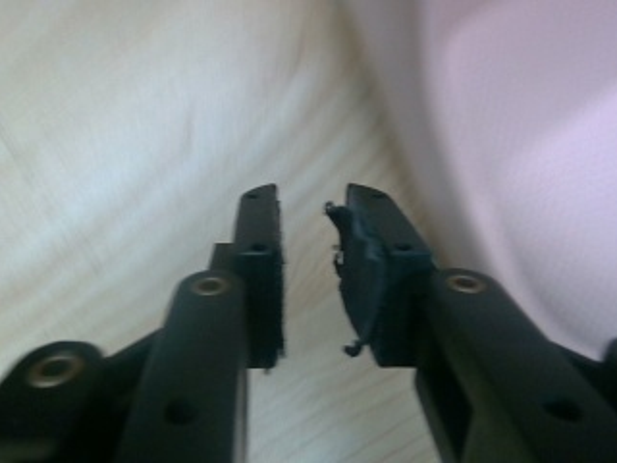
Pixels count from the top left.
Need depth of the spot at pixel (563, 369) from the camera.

about 0.060 meters

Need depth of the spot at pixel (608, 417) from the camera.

about 0.053 meters

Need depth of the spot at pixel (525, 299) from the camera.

about 0.133 meters

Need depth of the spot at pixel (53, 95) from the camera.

about 0.150 meters

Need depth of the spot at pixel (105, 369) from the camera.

about 0.062 meters

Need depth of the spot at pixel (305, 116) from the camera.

about 0.141 meters

